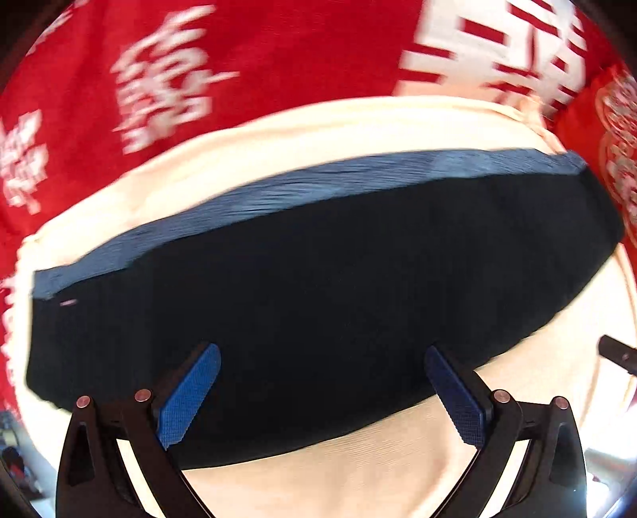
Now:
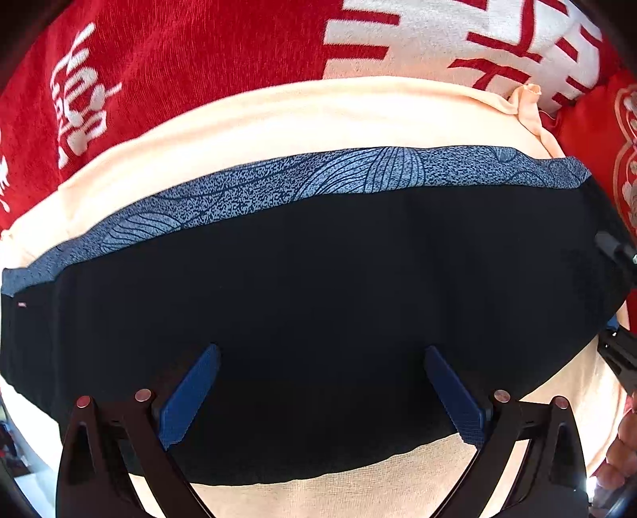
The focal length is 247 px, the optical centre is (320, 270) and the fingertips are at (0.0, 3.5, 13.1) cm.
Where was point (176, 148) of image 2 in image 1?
[276, 140]
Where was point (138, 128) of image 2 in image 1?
[241, 117]
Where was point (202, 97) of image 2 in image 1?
[305, 97]
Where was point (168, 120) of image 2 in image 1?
[271, 114]
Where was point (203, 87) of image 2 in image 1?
[308, 90]
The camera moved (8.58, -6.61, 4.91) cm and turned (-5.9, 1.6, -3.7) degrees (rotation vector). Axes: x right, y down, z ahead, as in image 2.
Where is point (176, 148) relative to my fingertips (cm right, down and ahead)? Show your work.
In image 1: (276, 140)
Lens distortion: too large to triangulate
Depth by eye ≈ 16.1 cm
Right of the camera ≈ -12.0 cm
Down from the camera ≈ -10.2 cm
From the fingertips = (right, down, depth) - fingertips = (-12.0, -10.2, 16.1) - (0.0, 3.5, 13.1) = (-12.0, -13.7, 3.0) cm
Between the fingers? no
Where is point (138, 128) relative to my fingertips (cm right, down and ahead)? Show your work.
In image 1: (241, 117)
Lens distortion: too large to triangulate
Depth by eye ≈ 14.5 cm
Right of the camera ≈ -16.1 cm
Down from the camera ≈ -12.6 cm
From the fingertips = (right, down, depth) - fingertips = (-16.1, -12.6, 14.5) - (0.0, 3.5, 13.1) = (-16.1, -16.1, 1.4) cm
Between the fingers? no
